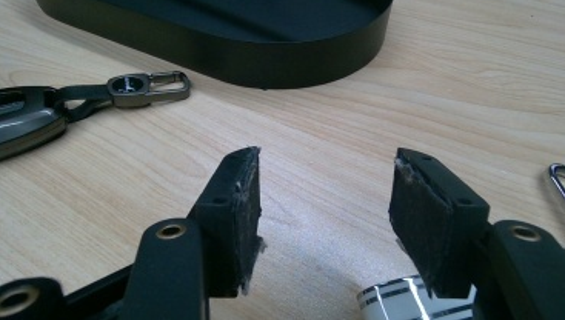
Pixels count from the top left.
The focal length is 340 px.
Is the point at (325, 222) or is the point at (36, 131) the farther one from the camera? That's the point at (36, 131).
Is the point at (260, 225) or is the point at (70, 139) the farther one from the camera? That's the point at (70, 139).
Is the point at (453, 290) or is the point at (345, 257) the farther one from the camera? That's the point at (345, 257).
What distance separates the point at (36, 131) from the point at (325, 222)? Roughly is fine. About 14 centimetres apart.
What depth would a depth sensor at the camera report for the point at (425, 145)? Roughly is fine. I'd say 17 centimetres.
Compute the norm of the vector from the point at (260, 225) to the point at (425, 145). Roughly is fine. My estimate is 9 centimetres.
